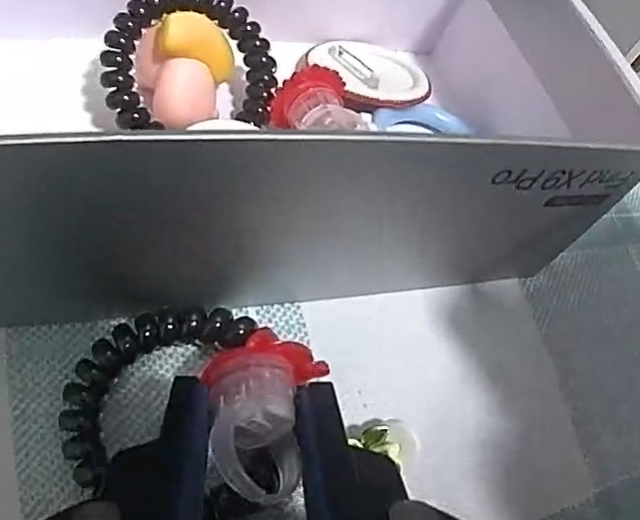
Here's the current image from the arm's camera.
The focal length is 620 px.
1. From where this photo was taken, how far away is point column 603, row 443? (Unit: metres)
Around 0.161 metres.
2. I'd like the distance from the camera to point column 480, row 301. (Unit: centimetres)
Around 17.1 centimetres.
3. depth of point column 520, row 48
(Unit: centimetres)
It's about 17.7 centimetres away.
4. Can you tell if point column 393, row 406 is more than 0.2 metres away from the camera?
no
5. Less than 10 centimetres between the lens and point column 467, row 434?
no
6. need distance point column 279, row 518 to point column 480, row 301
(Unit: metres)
Somewhere around 0.084 metres.
